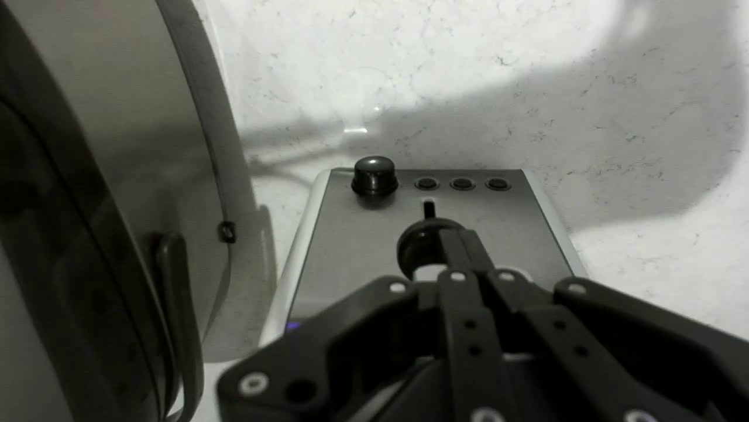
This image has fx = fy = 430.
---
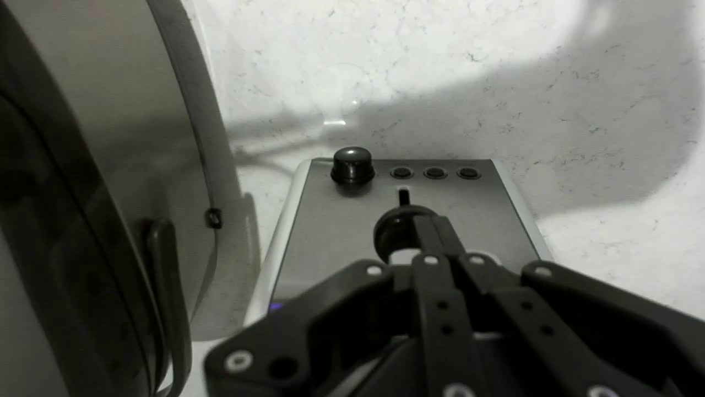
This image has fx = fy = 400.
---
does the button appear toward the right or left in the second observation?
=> right
